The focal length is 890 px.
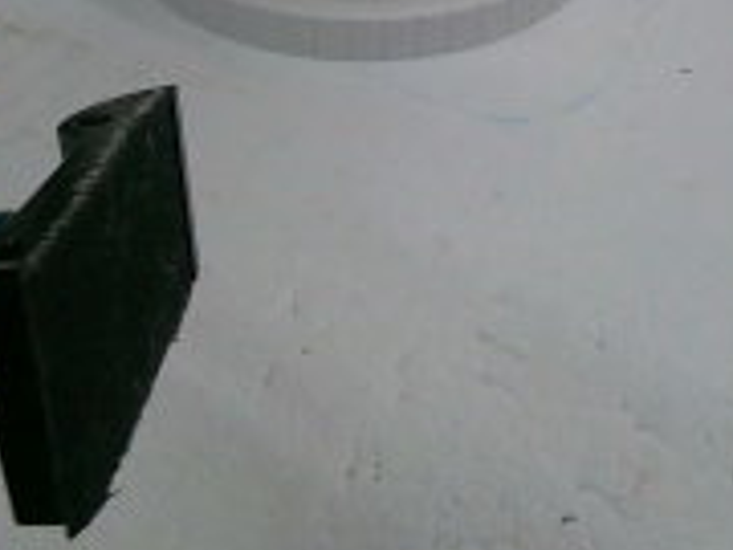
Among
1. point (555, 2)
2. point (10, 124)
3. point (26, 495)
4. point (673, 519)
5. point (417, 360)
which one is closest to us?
point (26, 495)

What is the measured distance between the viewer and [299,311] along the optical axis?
0.203 metres

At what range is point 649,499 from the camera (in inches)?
6.92

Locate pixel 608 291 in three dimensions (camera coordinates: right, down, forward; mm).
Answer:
(57, 4, 206)

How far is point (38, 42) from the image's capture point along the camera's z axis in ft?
0.855

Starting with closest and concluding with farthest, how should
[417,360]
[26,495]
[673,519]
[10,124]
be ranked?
[26,495], [673,519], [417,360], [10,124]

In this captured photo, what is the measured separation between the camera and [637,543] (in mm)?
170

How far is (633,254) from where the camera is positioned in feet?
0.697

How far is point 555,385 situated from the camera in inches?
7.53

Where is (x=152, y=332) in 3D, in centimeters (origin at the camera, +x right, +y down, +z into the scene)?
(-2.4, 0.6, 10.2)

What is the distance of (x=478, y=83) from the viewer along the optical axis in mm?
250

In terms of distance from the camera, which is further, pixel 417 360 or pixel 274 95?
pixel 274 95

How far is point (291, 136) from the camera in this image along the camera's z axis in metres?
0.237

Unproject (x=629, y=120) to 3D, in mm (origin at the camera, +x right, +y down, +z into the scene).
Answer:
(73, -43, 241)

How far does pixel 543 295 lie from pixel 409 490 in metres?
0.057

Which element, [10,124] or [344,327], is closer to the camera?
[344,327]

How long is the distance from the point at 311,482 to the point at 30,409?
0.348 ft

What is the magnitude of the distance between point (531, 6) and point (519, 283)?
101 mm

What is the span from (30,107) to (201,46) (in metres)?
0.051

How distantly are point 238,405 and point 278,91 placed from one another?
9.8cm

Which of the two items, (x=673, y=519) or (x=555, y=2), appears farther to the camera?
(x=555, y=2)

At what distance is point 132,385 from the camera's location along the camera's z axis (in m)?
0.096

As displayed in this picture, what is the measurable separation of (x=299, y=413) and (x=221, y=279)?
4.0 cm
